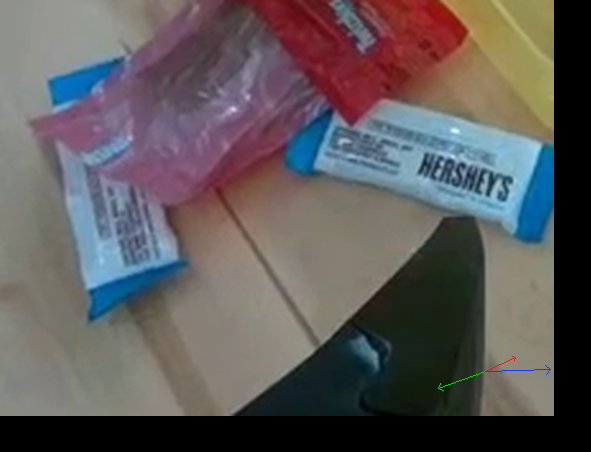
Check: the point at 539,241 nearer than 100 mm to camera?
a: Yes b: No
b
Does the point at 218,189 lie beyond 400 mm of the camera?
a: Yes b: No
b
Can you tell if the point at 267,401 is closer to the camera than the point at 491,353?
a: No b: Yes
b
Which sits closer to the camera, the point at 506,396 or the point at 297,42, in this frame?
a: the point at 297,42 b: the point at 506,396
b
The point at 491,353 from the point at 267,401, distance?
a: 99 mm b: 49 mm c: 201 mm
c
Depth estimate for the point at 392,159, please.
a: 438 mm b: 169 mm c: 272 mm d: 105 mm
c
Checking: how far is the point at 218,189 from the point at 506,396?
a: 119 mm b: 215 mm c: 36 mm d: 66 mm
a
